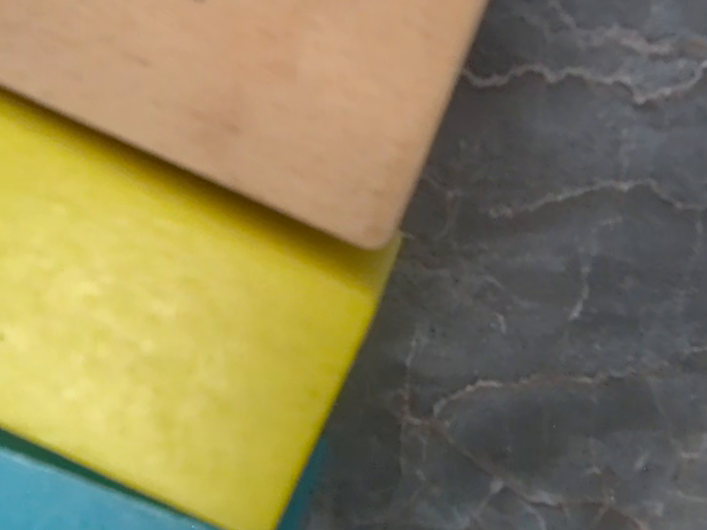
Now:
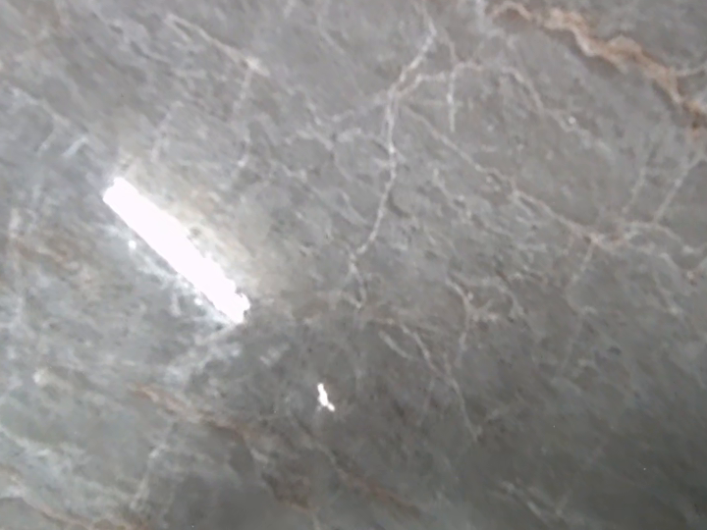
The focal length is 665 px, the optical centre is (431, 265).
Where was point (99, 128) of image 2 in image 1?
out of view
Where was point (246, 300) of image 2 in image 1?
out of view
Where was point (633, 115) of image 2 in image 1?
out of view
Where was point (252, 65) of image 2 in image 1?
out of view
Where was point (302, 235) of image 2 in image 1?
out of view
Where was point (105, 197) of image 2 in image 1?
out of view
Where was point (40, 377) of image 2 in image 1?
out of view
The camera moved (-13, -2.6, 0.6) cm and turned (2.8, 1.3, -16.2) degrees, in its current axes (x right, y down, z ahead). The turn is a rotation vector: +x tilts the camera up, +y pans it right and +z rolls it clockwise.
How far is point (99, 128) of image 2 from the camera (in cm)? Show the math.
In image 1: out of view, so can't triangulate
Depth by eye ≈ 9.2 cm
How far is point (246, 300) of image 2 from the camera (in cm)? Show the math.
In image 1: out of view, so can't triangulate
Depth by eye ≈ 9.5 cm
